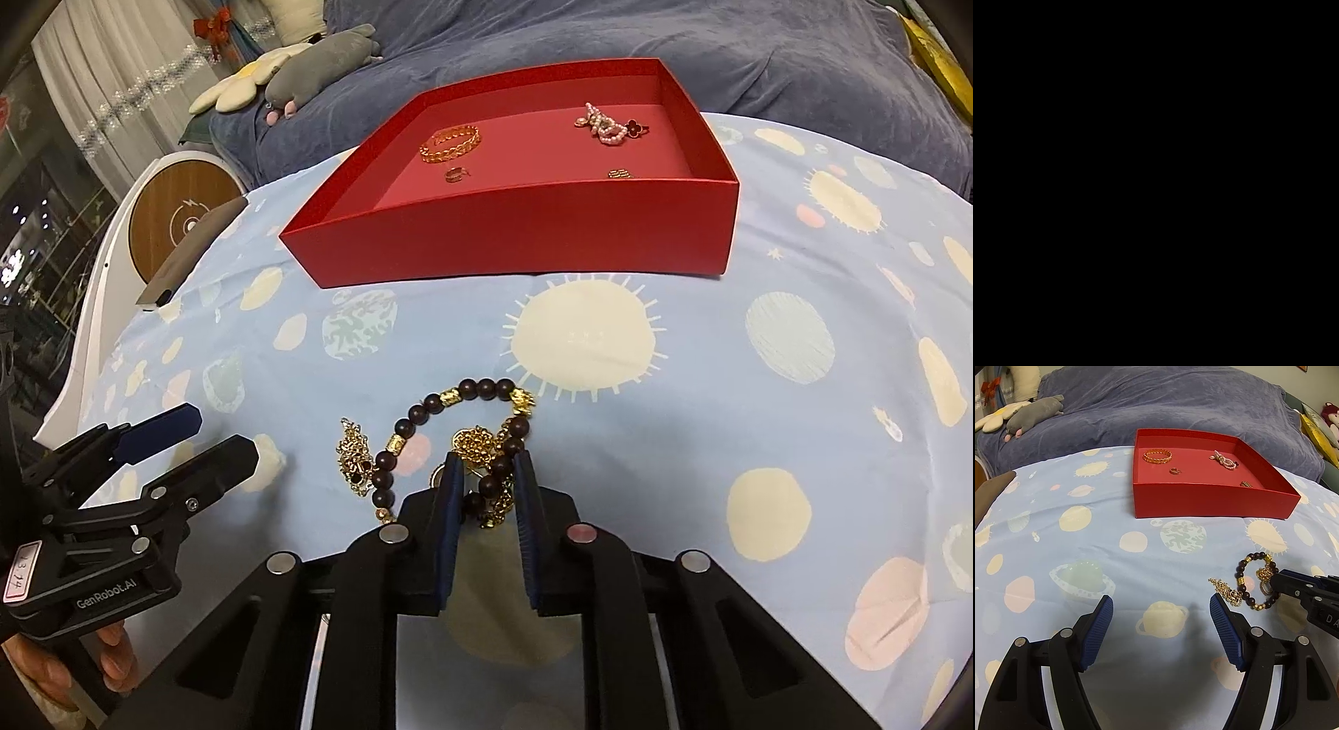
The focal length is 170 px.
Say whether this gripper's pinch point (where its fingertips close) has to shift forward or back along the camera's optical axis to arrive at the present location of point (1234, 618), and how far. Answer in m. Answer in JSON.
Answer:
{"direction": "back", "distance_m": 0.045}

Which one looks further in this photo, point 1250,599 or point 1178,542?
point 1178,542

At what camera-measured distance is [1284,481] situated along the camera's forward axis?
214 mm

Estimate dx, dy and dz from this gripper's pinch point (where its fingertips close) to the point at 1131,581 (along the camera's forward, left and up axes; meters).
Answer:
(0.028, 0.027, 0.008)

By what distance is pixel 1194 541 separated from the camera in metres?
0.189

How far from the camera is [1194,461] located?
1.025ft

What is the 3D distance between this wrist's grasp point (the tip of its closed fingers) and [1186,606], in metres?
0.030

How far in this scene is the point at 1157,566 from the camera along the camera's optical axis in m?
0.168

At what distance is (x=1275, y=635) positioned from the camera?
12.4 centimetres

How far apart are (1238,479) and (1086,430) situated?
722mm

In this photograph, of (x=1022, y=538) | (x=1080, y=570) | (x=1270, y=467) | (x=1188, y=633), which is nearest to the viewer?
(x=1188, y=633)

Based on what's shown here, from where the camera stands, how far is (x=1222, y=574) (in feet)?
0.542

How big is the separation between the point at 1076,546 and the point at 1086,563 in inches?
1.08

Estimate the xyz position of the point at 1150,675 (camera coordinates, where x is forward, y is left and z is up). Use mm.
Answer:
(108, 6, -99)

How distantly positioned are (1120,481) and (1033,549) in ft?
0.539

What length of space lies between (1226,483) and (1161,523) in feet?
0.510

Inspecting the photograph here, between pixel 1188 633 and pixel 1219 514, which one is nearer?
pixel 1188 633

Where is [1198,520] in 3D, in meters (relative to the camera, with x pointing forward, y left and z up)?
(0.208, -0.052, 0.034)

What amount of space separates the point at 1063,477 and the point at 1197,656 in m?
0.336

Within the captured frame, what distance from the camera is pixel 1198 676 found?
107mm

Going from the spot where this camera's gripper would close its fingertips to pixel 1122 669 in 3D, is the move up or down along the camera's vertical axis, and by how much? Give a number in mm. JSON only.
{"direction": "down", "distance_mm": 55}

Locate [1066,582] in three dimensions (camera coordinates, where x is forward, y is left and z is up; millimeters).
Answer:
(152, 90, -33)

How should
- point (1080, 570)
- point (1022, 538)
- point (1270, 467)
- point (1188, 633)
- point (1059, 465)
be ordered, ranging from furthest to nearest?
point (1059, 465), point (1270, 467), point (1022, 538), point (1080, 570), point (1188, 633)

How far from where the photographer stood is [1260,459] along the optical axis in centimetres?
26.3

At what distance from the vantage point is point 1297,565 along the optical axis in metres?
0.175

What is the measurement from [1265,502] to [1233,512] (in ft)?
0.159

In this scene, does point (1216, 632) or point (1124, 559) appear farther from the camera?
point (1124, 559)
